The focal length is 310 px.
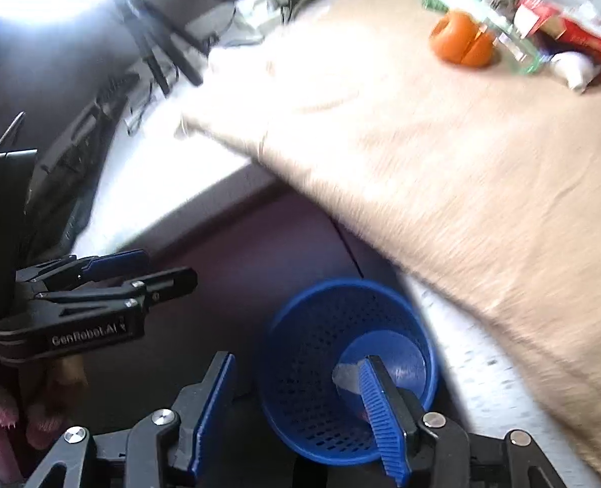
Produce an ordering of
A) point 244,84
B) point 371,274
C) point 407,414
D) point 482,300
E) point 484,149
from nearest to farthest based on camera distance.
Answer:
point 407,414, point 482,300, point 484,149, point 244,84, point 371,274

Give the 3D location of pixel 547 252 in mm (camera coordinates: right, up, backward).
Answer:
(98, 0, -95)

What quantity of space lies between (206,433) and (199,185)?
21.2 centimetres

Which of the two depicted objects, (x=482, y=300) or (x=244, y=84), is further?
(x=244, y=84)

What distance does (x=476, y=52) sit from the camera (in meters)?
0.167

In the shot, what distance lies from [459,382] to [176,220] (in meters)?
0.242

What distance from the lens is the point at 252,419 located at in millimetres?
899

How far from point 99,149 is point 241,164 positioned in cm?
34.4

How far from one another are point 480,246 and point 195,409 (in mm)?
117

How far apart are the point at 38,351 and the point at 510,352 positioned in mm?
208

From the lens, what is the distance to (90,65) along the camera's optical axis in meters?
0.519

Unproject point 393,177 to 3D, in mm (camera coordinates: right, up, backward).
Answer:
(45, 32, -142)

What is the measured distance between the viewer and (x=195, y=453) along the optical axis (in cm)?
5.9

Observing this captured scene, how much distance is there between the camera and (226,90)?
27.3cm

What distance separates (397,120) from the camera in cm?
17.2

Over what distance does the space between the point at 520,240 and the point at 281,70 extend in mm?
249

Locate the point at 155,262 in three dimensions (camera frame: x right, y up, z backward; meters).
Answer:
(-0.154, -0.016, -0.304)

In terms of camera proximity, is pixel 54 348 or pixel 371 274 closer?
pixel 54 348

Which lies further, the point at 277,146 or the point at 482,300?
the point at 277,146

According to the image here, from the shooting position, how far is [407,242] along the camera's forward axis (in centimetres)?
12.7

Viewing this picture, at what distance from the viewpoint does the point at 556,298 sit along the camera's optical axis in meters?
0.086

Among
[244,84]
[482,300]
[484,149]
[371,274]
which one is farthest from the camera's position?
[371,274]

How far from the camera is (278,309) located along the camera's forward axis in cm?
47.3
